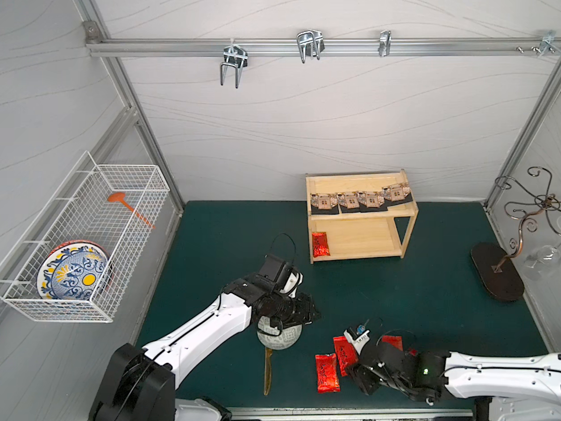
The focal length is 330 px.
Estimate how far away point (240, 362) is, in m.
0.860
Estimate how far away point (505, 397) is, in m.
0.516
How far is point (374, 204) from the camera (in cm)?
94.0
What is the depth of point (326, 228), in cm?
114.0
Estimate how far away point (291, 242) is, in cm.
76.0
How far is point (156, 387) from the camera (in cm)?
41.0
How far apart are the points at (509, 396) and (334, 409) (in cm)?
44.7
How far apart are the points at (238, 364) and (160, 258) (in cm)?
51.4
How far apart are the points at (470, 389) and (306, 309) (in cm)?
36.3
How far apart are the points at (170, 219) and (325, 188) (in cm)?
62.6
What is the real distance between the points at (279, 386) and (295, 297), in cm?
24.4
